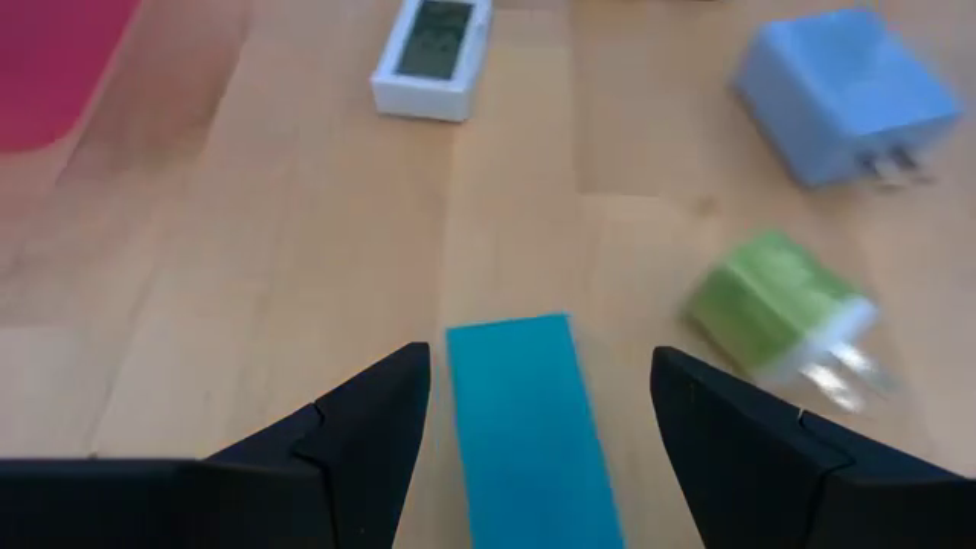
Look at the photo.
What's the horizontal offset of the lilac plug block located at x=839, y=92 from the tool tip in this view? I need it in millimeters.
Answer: 103 millimeters to the right.
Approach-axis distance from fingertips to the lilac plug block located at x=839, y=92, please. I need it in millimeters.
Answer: About 75 millimeters.
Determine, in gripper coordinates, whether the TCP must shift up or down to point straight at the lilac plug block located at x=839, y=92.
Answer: Up.
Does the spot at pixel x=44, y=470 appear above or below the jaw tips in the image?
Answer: Below.
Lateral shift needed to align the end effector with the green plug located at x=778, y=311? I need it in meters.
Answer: 0.061 meters to the right.
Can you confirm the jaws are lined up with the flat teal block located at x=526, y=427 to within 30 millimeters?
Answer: Yes.
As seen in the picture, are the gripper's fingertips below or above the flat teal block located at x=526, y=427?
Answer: Above.
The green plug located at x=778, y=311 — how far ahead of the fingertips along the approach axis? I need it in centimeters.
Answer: About 1.6 centimeters.
